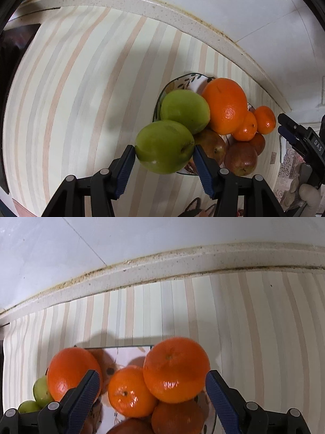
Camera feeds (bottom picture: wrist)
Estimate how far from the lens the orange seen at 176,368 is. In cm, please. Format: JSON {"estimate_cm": 13.4}
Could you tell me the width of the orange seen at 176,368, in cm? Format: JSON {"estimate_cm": 6.2}
